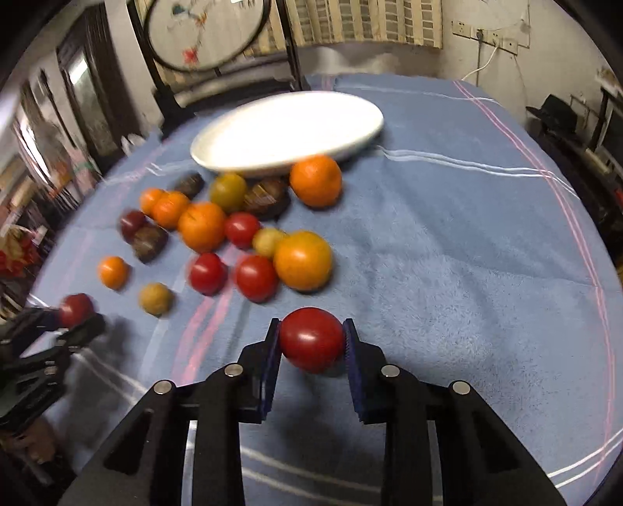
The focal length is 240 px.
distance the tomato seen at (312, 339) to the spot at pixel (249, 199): 6 inches
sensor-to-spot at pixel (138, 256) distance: 8 inches
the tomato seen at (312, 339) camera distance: 4 inches
